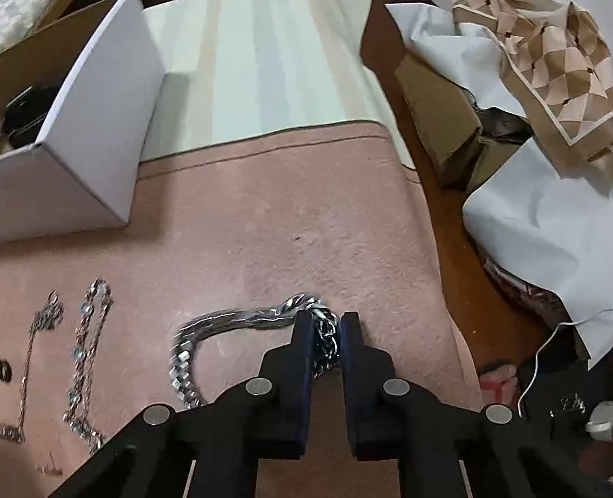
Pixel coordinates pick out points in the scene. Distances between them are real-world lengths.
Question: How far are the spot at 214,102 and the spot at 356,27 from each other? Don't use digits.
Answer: seven inches

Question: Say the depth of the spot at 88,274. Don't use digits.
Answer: six inches

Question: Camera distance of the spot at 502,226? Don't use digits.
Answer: nineteen inches

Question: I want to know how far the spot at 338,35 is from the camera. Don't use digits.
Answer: eight inches

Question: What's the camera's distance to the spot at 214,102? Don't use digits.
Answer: seven inches

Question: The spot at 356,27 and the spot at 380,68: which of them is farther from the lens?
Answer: the spot at 380,68

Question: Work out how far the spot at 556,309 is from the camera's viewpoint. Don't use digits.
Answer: sixteen inches

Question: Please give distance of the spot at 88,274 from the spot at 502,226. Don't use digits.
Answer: twenty-two inches

